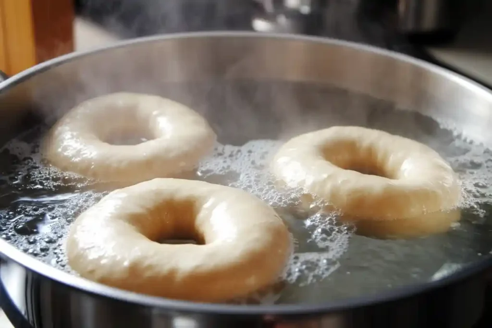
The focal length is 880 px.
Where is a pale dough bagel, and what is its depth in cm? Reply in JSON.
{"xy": [177, 216], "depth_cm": 43.6}
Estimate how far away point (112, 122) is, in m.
0.52
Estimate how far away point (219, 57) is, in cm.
56.4
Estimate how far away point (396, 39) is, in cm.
62.6
